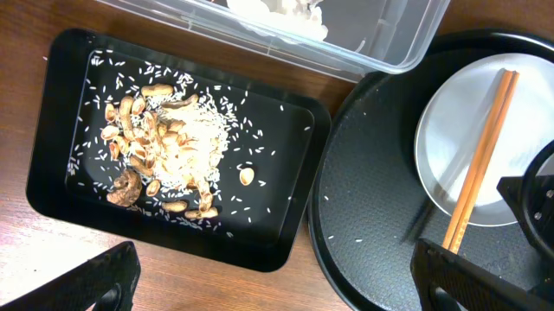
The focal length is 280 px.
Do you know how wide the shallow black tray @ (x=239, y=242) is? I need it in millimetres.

About 196 mm

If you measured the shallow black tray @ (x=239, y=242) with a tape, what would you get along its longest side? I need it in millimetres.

About 275 mm

